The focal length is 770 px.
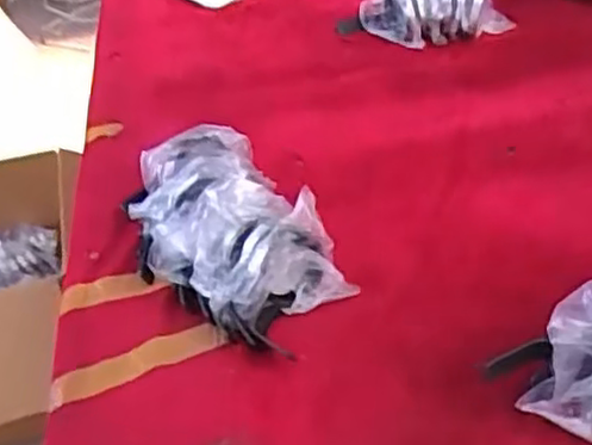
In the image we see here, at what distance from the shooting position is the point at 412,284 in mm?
752

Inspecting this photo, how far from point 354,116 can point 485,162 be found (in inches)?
7.69

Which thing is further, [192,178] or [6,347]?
[6,347]

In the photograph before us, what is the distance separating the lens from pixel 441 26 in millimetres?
1139

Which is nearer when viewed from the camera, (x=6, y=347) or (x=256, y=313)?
(x=256, y=313)

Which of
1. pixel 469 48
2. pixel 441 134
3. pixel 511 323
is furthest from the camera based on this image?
pixel 469 48

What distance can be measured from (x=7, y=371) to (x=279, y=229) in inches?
31.57

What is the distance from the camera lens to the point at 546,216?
2.638 ft

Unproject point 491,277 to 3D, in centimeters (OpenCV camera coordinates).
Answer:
(19.3, 5.4, 74.0)

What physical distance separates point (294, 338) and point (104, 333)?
0.178m

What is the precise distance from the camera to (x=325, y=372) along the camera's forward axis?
0.648 metres

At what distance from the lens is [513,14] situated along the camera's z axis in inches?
46.13

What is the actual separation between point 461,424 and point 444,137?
43.5 cm

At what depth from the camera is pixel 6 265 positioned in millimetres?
1676

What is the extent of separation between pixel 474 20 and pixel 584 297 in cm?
67.0

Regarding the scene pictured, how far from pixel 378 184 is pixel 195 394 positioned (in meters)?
0.348

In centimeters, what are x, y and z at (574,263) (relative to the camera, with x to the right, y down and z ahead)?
(27.4, 3.9, 72.7)

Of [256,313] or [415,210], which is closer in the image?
[256,313]

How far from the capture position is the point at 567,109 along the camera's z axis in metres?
0.976

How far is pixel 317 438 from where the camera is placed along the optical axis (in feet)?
1.985

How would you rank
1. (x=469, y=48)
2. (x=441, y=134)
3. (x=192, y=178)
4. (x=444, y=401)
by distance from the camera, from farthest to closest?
(x=469, y=48)
(x=441, y=134)
(x=192, y=178)
(x=444, y=401)

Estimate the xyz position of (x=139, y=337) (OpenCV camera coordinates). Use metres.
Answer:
(-0.139, 0.104, 0.724)

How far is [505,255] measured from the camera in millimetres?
768
